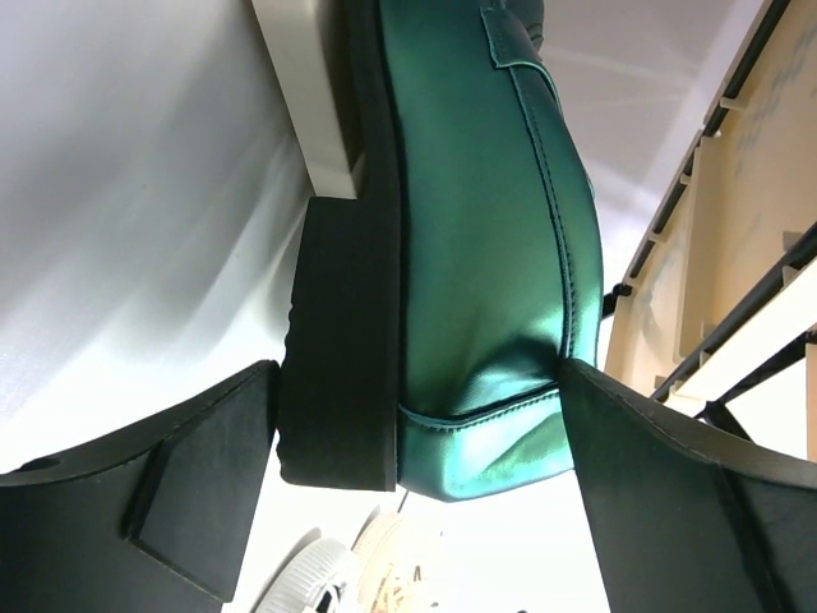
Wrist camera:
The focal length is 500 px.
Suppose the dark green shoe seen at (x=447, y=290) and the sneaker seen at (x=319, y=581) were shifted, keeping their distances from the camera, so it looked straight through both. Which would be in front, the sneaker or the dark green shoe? the dark green shoe
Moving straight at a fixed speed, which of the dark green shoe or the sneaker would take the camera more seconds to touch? the sneaker
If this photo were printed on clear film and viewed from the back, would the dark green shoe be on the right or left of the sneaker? left
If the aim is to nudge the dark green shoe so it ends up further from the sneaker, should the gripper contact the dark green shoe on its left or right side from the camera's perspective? left
